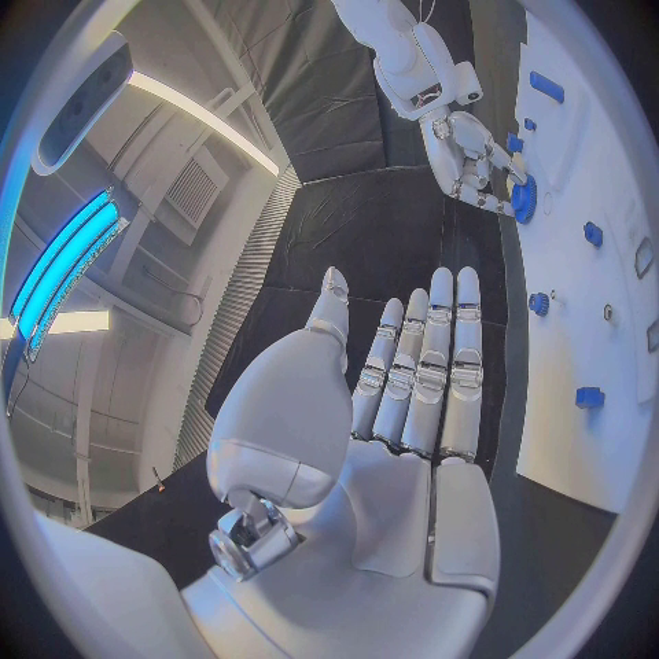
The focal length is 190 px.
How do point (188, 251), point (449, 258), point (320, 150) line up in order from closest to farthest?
point (449, 258)
point (320, 150)
point (188, 251)

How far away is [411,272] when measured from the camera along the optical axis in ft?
2.383

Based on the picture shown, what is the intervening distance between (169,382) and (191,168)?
1776mm

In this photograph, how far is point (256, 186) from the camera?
1.809 metres

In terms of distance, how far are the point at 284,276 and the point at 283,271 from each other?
0.042 m

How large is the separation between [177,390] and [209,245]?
1225mm

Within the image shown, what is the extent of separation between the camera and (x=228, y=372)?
0.967 m

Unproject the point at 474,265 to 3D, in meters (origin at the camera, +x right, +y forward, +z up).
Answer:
(0.573, 0.604, 0.216)

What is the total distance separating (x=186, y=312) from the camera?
1.496 m

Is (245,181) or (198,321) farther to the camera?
(245,181)

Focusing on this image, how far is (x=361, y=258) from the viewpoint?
85.5 centimetres

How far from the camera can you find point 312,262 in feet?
3.252

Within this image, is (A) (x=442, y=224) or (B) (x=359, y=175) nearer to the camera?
(A) (x=442, y=224)

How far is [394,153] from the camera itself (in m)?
0.924

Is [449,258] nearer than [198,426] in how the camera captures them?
Yes

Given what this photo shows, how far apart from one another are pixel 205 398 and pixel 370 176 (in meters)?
1.664

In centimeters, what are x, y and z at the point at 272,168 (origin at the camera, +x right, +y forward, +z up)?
(-62.6, 158.5, 136.7)

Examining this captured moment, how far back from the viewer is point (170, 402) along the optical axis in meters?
1.272

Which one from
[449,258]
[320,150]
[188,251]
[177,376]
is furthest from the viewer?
[188,251]

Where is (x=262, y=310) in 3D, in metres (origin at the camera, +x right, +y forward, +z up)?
(-0.415, 1.052, 0.102)

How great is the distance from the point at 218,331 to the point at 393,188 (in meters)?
1.437

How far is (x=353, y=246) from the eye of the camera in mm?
900

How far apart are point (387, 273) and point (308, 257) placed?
1.555ft
